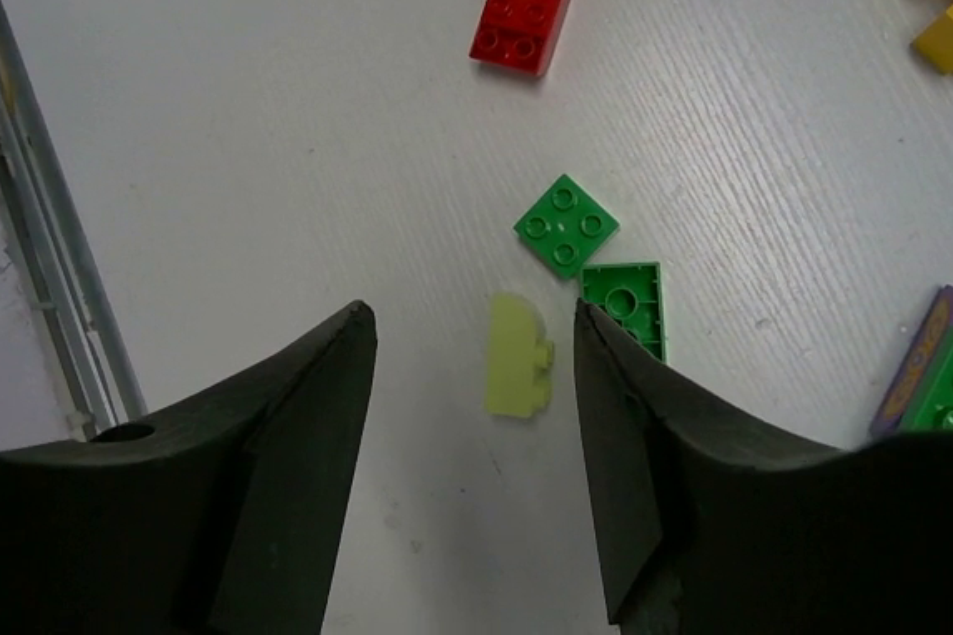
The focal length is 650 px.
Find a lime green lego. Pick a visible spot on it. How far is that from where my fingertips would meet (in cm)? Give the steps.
Where the fingertips would meet: pixel (473, 318), depth ≈ 14.9 cm
Lime green lego: pixel (521, 353), depth ≈ 25.7 cm
Forward = object depth - fingertip depth = 25.7 - 14.9 = 10.8 cm
Right of the fingertips ≈ 1.4 cm
Down from the fingertips ≈ 2.6 cm
Distance = √(forward² + right² + down²) = √(10.8² + 1.4² + 2.6²) = 11.2 cm
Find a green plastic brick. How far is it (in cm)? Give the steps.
Location: (564, 228)
Edges: (539, 256), (591, 199)
Apparent size = √((591 - 539)² + (256 - 199)²) = 77 px
Actual size ≈ 3.1 cm
Distance from the camera = focal length · actual size / apparent size = 650 · 3.1 / 77 = 26.2 cm
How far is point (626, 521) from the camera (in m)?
0.085
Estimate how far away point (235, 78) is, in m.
0.326
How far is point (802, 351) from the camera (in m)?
0.263
